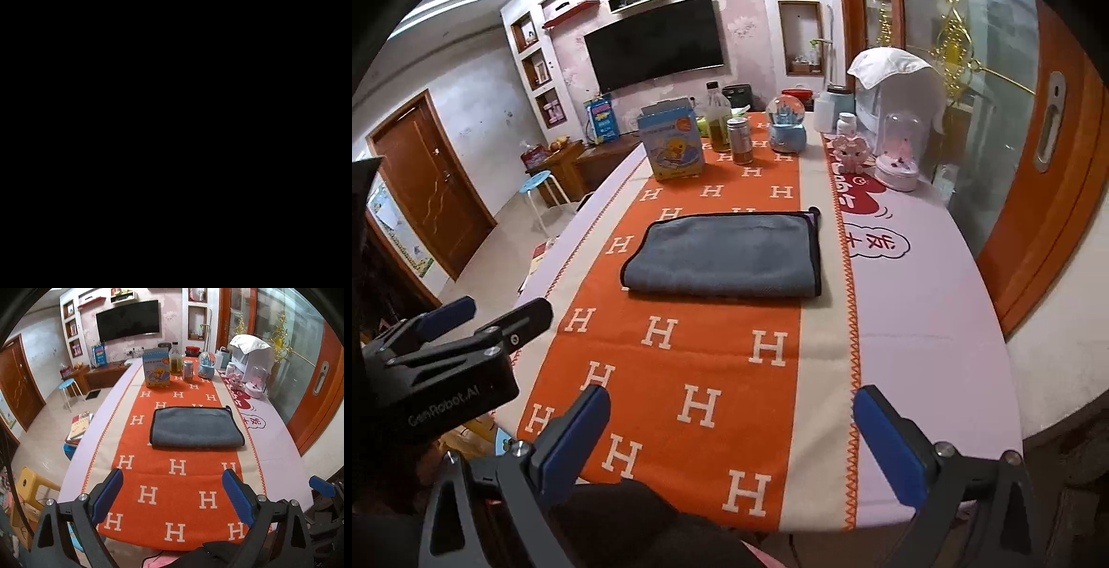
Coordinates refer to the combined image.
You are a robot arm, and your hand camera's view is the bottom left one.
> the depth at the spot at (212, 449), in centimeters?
Approx. 39.0 cm.
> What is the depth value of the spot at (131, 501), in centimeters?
Approx. 29.0 cm.
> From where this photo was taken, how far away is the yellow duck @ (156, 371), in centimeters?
Approx. 57.2 cm.
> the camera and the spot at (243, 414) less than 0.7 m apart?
Yes.
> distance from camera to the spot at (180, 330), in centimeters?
Approx. 168.0 cm.
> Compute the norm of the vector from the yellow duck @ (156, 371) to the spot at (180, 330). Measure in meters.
Approx. 1.800 m.
